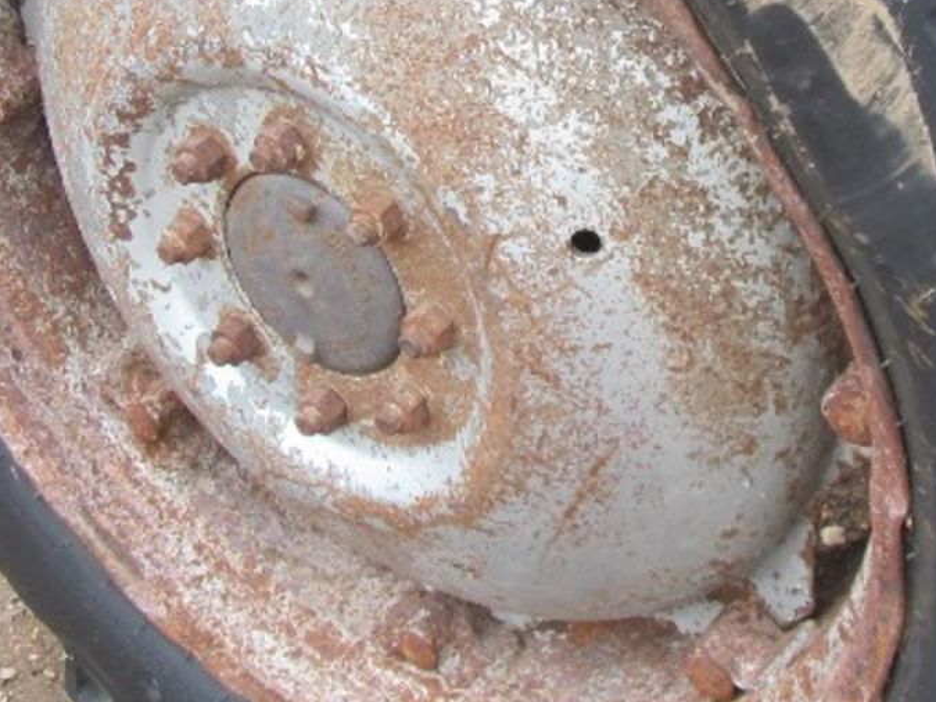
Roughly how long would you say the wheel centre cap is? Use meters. 0.13 metres
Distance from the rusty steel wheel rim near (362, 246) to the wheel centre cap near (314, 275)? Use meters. 0.05 metres
